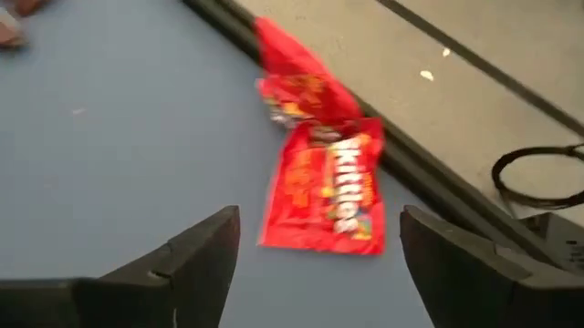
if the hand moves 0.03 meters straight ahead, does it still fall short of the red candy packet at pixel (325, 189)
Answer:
Yes.
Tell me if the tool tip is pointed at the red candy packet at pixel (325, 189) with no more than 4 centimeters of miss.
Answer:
Yes.
